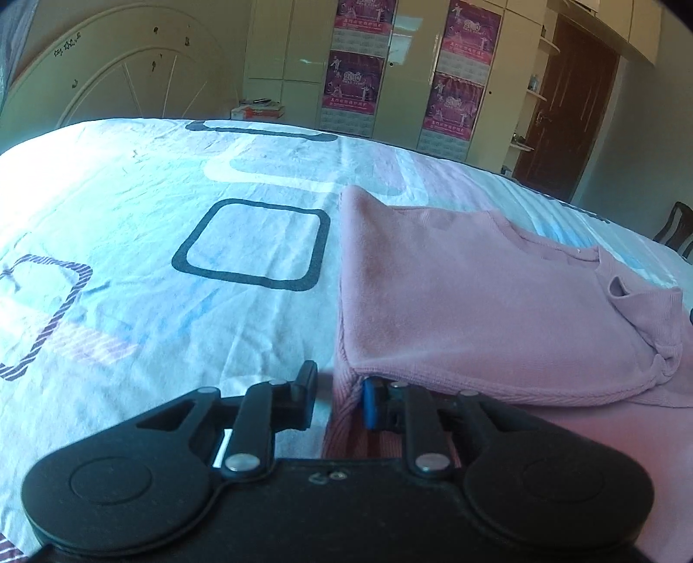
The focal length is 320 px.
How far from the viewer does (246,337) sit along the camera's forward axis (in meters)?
0.172

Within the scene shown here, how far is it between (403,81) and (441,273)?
91.24 inches

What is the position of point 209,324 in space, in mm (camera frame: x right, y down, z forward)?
(-74, 17, 173)

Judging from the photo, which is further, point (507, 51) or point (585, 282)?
point (507, 51)

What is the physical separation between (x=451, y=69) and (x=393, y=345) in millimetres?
2468

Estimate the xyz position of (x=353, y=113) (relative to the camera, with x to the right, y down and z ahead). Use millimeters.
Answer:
(103, -1336, 2123)

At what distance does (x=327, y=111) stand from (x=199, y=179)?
7.225 feet

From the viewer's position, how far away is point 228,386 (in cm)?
14.8

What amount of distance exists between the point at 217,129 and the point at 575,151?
11.586 ft

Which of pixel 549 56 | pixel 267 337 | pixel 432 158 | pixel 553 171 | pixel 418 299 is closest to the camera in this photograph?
pixel 267 337

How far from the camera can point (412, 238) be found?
0.249 m

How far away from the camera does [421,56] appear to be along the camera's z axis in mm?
1785

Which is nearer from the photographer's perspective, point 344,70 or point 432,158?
point 432,158

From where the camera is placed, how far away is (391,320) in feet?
0.588

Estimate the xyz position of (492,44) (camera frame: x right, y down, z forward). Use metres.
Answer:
(1.116, -1.822, 1.618)

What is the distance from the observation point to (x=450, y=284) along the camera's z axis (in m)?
0.216

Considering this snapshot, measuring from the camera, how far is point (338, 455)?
124mm

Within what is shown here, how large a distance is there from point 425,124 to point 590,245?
2159mm

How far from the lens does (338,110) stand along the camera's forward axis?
2.116 meters

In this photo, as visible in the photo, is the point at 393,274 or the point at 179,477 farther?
the point at 393,274

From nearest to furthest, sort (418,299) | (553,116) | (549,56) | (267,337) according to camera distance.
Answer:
(267,337), (418,299), (549,56), (553,116)

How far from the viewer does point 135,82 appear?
0.843m

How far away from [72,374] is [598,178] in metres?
3.881
